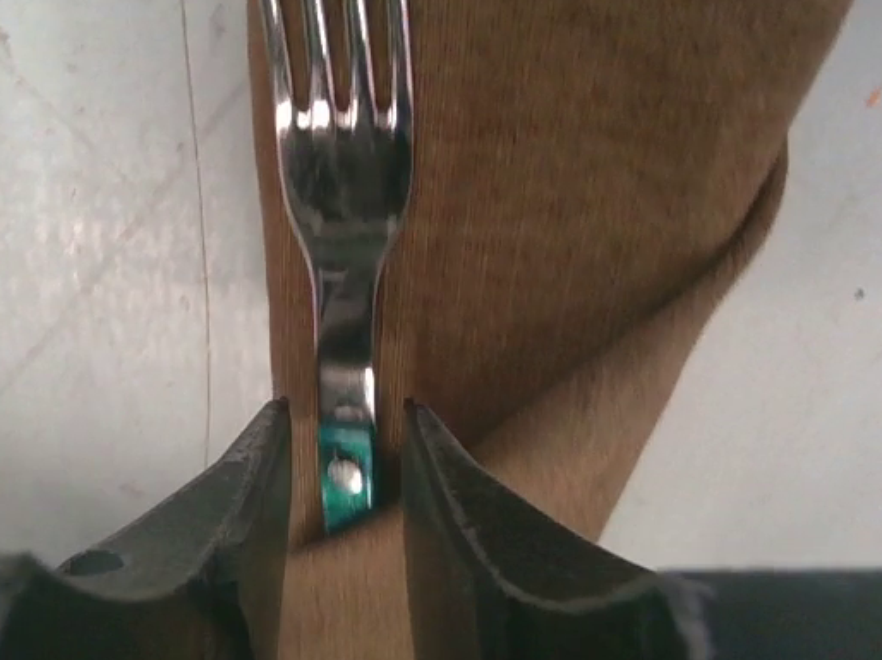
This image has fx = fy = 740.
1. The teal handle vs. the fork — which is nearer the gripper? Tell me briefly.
My pick is the teal handle.
